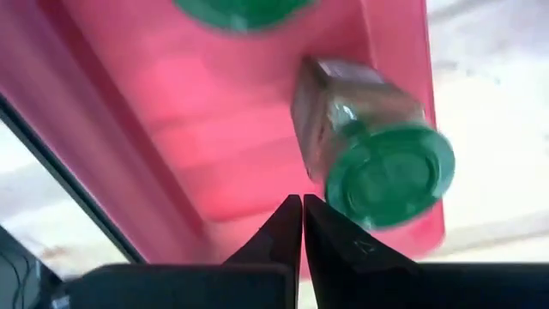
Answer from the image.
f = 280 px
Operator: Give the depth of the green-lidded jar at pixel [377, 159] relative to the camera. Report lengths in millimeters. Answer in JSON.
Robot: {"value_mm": 99}
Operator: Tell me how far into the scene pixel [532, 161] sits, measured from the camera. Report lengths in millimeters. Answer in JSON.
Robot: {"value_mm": 213}
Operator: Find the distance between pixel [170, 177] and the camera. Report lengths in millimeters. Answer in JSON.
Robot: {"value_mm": 223}
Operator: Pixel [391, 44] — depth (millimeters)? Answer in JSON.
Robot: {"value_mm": 174}
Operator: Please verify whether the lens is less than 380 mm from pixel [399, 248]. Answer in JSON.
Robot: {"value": true}
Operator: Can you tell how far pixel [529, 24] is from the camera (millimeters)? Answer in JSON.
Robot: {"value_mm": 166}
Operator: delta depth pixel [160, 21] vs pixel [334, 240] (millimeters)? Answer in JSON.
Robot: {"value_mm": 100}
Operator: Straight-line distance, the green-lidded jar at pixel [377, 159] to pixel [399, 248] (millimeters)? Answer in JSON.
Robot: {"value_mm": 103}
